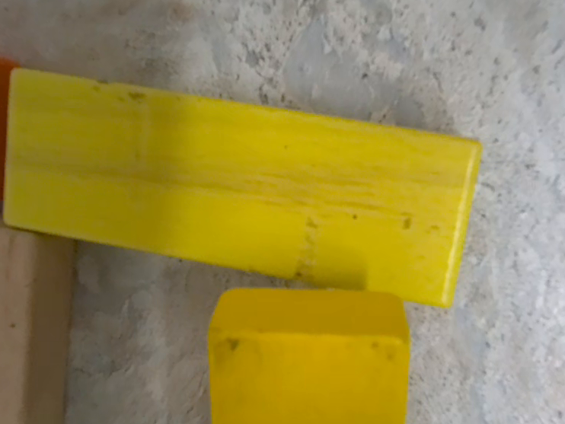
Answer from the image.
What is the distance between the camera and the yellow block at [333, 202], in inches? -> 3.6 in
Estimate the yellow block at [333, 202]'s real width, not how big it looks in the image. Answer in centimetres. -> 2.8 cm
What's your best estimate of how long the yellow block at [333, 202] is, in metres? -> 0.085 m
